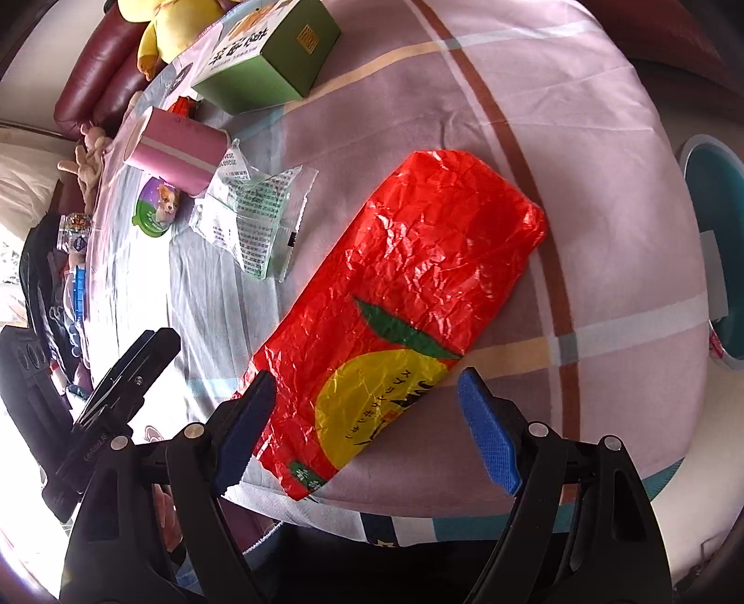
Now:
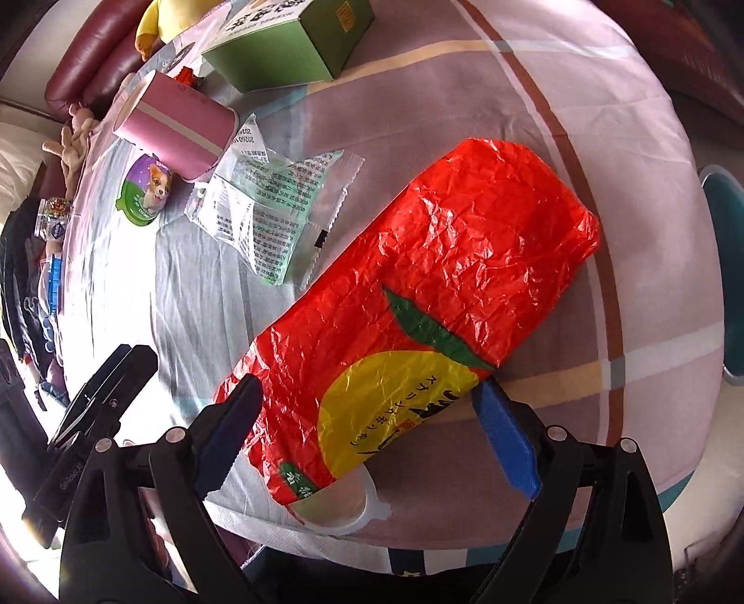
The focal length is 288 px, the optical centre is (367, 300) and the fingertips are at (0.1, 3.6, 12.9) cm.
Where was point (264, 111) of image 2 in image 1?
[250, 132]
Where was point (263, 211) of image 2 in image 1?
[244, 221]
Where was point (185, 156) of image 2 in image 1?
[187, 176]
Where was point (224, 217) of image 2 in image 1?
[217, 227]
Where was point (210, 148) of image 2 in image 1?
[207, 168]
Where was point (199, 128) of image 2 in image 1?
[196, 153]
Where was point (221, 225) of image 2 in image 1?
[216, 234]
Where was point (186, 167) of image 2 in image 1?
[189, 185]
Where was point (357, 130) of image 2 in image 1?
[321, 144]
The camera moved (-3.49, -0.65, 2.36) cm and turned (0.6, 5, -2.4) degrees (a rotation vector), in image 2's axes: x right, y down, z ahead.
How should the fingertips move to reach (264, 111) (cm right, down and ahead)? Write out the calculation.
Same point in image 1: (250, 132)
Lens distortion: too large to triangulate
Estimated depth ≈ 16.9 cm
Right of the camera ≈ -7.6 cm
Down from the camera ≈ -14.0 cm
Offset = (right, down, depth) - fingertips = (-7.6, -14.0, 16.9) - (0.1, 3.6, 12.9) = (-7.7, -17.6, 4.0) cm
Between the fingers? no
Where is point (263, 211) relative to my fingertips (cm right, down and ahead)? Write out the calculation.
Same point in image 1: (244, 221)
Lens distortion: too large to triangulate
Estimated depth ≈ 12.2 cm
Right of the camera ≈ -4.8 cm
Down from the camera ≈ -4.1 cm
Offset = (right, down, depth) - fingertips = (-4.8, -4.1, 12.2) - (0.1, 3.6, 12.9) = (-4.9, -7.7, -0.7) cm
Between the fingers? no
